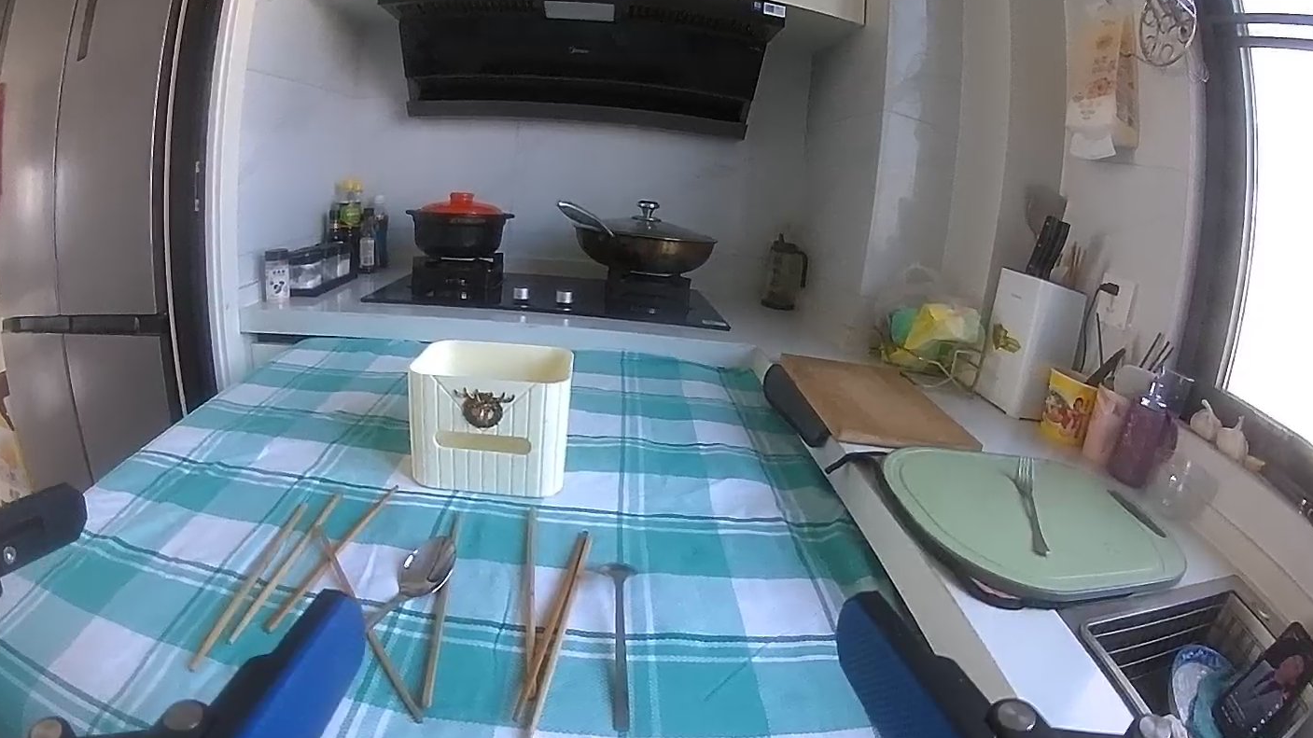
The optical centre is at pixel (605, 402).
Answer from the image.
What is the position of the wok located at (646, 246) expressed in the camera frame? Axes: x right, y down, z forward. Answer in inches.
(3.8, -14.0, 44.3)
